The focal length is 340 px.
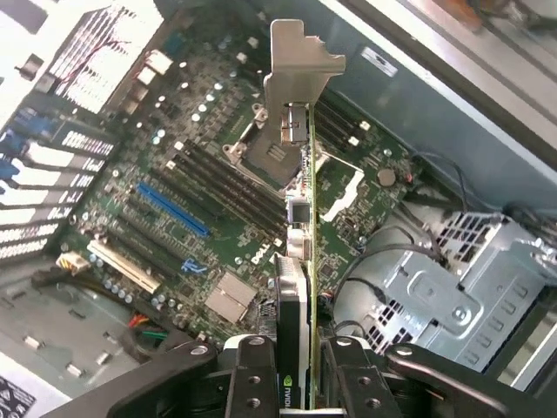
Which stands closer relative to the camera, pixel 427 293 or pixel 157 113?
pixel 427 293

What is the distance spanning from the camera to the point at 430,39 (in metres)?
0.396

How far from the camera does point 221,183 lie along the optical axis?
37.6cm

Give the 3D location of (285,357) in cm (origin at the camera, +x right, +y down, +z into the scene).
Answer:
(0.3, 5.2, 12.4)

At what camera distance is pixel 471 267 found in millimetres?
310

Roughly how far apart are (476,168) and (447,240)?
0.302ft

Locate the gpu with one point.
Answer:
(301, 260)

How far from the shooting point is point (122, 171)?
37.5 centimetres

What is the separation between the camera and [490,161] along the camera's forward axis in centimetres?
28.4

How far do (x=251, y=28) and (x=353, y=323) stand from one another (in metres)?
0.339

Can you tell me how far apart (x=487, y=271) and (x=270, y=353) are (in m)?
0.285

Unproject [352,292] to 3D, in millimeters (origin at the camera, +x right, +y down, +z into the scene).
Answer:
(86, 92, 396)

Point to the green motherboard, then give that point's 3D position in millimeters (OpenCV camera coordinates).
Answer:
(218, 192), at (-65, -23, 376)

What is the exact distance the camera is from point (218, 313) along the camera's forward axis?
15.10 inches

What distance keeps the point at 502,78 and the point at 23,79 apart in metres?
0.468

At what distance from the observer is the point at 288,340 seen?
12.5 cm

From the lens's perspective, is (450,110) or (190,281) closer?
(450,110)

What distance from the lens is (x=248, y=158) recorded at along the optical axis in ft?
1.231

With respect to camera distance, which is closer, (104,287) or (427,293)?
(427,293)
